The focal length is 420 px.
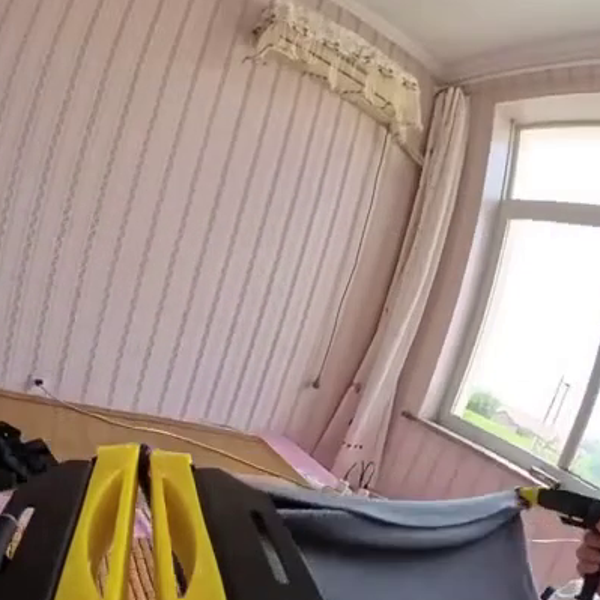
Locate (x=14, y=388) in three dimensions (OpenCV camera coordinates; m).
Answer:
(-1.239, 0.330, 1.537)

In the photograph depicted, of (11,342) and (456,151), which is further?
(456,151)

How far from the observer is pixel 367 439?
2263 mm

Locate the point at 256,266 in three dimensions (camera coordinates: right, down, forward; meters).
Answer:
(-0.208, -0.163, 2.129)

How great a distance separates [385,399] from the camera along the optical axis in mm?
2325

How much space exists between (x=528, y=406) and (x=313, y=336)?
3.830 feet

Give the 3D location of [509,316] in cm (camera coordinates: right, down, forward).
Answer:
(114.2, 2.0, 228.7)

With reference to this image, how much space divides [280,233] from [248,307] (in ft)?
1.32

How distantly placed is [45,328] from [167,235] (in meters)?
0.69

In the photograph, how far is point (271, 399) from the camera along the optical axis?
2.26 meters

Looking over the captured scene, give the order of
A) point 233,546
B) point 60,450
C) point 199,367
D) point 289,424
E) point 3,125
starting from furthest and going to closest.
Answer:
point 289,424, point 199,367, point 3,125, point 60,450, point 233,546

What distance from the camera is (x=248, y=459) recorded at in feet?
5.59

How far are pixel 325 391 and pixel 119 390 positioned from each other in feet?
3.85

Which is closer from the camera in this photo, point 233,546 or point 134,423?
point 233,546

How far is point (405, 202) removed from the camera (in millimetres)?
2597

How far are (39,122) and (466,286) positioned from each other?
7.170 feet

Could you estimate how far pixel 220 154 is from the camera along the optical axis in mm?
1978

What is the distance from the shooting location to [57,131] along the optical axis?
5.194ft

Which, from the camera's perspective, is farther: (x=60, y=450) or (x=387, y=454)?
(x=387, y=454)

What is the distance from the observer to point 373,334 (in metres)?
2.57

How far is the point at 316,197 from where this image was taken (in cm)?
227.3

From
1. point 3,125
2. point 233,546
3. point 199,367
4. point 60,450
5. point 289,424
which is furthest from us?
point 289,424

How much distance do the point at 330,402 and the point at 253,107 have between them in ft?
5.30
